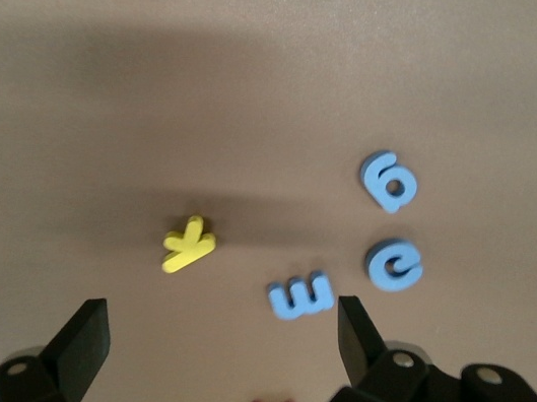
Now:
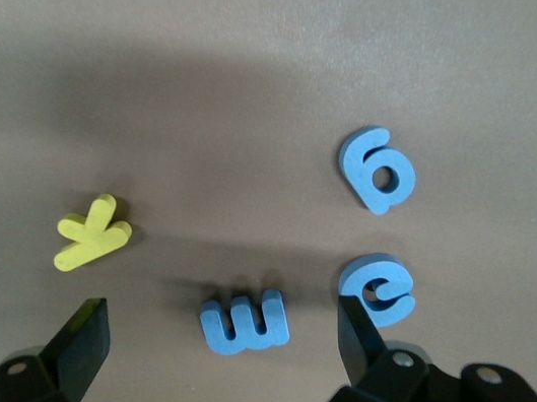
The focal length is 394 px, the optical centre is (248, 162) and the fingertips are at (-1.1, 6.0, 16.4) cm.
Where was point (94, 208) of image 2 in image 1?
[189, 227]
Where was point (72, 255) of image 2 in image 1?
[176, 261]
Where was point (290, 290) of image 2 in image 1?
[332, 270]
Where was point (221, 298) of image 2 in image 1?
[282, 280]
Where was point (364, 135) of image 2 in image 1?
[378, 159]
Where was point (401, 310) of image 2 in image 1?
[412, 277]
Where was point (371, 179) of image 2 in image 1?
[384, 189]
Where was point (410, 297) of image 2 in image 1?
[419, 267]
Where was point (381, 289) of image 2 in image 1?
[397, 264]
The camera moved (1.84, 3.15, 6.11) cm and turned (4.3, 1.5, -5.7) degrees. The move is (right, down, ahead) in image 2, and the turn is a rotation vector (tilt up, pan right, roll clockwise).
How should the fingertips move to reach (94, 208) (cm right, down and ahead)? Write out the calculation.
Match in image 1: (189, 227)
Lens distortion: small
Corrected for the turn = (189, 227) rotated by (-4.3, -1.5, 5.7) degrees = (170, 251)
Parallax in x = 170 - 94 = 76 px
Pixels from centre = 170 - 248 = -78 px
Depth = (focal length × move right - pixels from centre × move ahead) / parallax = (394 × 1.84 - (-78) × 6.11) / 76 = (724.96 - (-476.58)) / 76 = 1201.54 / 76 = 15.8 cm
Right of the camera = (x - centre x) × depth / focal length = (94 - 248) × 15.8 / 394 = -6.2 cm
Down from the camera = (y - centre y) × depth / focal length = (208 - 162) × 15.8 / 394 = 1.8 cm
Offset = (right, down, depth) - fingertips = (-6.2, 1.8, 15.8) - (-1.1, 6.0, 16.4) = (-5.1, -4.2, -0.6) cm
Is that point where the fingertips would close? no
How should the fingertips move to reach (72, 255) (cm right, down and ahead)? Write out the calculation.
Match in image 1: (176, 261)
Lens distortion: small
Corrected for the turn = (176, 261) rotated by (-4.3, -1.5, 5.7) degrees = (152, 285)
Parallax in x = 152 - 72 = 80 px
Pixels from centre = 152 - 248 = -96 px
Depth = (focal length × move right - pixels from centre × move ahead) / parallax = (394 × 1.84 - (-96) × 6.11) / 80 = (724.96 - (-586.56)) / 80 = 1311.52 / 80 = 16.4 cm
Right of the camera = (x - centre x) × depth / focal length = (72 - 248) × 16.4 / 394 = -7.3 cm
Down from the camera = (y - centre y) × depth / focal length = (255 - 162) × 16.4 / 394 = 3.9 cm
Offset = (right, down, depth) - fingertips = (-7.3, 3.9, 16.4) - (-1.1, 6.0, 16.4) = (-6.2, -2.1, 0.0) cm
Is that point where the fingertips would close? no
